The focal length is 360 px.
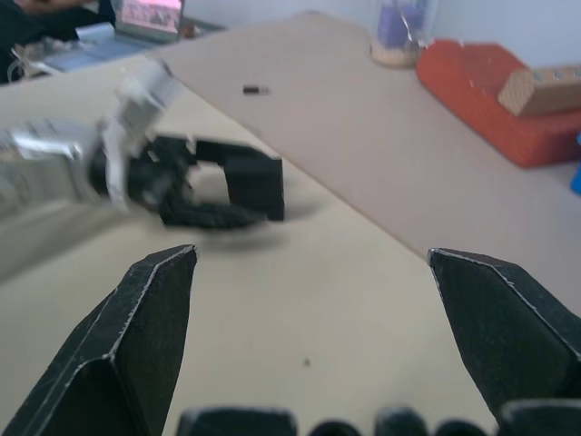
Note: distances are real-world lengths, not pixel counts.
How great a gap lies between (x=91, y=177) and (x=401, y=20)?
0.48 m

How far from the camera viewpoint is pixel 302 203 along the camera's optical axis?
32.4cm

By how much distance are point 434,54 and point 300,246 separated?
35.5 cm

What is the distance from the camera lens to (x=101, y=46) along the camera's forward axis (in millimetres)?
909

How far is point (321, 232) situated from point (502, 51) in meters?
0.40

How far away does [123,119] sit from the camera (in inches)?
9.57

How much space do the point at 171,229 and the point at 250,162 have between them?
88 mm

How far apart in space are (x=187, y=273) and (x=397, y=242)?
0.759 feet

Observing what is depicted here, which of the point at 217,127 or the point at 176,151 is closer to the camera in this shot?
the point at 176,151

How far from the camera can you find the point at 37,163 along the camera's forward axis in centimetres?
24.8

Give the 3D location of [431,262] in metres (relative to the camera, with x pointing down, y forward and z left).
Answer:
(0.012, 0.100, -0.041)

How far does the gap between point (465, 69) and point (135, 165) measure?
39.8 centimetres

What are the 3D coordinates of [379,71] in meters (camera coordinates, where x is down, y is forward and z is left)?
(-0.222, 0.540, -0.142)

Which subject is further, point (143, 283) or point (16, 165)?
point (16, 165)

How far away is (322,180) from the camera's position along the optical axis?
1.146 feet

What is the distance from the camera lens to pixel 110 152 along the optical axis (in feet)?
0.81

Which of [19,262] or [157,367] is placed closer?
[157,367]

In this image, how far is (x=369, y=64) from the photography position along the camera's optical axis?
0.56 m

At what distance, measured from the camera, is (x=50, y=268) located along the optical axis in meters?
0.27

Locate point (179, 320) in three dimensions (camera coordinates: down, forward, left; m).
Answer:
(0.024, 0.085, 0.025)

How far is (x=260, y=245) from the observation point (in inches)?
11.28

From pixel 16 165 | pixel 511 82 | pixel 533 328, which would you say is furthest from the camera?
pixel 511 82

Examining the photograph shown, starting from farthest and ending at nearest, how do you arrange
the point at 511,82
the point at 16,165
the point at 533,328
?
the point at 511,82
the point at 16,165
the point at 533,328
